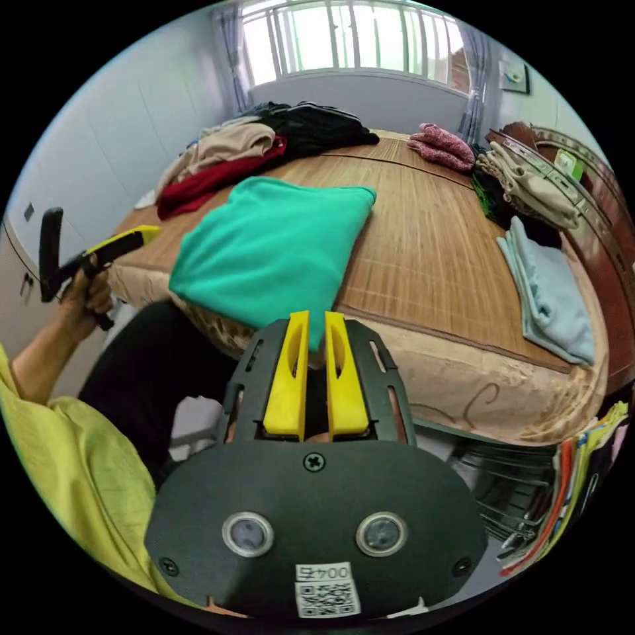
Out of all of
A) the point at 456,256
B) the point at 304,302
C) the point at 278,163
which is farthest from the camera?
the point at 278,163

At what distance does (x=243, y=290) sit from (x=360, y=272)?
211 mm

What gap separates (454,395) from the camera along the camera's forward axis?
248 mm

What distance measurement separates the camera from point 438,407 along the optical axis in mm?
272

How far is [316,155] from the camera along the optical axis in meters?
0.693

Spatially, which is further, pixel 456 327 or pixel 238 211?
pixel 238 211

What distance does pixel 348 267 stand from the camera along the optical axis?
1.118ft

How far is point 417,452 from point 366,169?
84.8cm

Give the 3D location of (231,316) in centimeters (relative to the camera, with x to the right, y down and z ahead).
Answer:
(-14.3, -0.6, 28.1)

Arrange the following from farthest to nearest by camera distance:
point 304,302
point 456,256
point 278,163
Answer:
point 278,163 > point 456,256 > point 304,302

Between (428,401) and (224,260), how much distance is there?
436 mm

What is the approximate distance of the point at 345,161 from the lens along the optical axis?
0.628 meters

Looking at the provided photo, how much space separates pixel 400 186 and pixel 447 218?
0.695 feet

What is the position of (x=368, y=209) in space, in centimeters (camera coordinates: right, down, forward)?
(11.0, -24.3, 35.4)

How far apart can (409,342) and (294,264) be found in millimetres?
215

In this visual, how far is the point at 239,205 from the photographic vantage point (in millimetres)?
357

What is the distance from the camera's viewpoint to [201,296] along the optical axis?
0.287 m

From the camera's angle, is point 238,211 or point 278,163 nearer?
point 238,211

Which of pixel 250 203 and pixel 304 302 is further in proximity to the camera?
pixel 250 203

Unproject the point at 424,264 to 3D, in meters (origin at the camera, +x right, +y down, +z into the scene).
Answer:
(0.221, -0.114, 0.333)

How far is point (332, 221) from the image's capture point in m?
0.305

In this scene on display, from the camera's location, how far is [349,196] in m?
0.348

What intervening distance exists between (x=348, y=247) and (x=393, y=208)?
28.2 cm
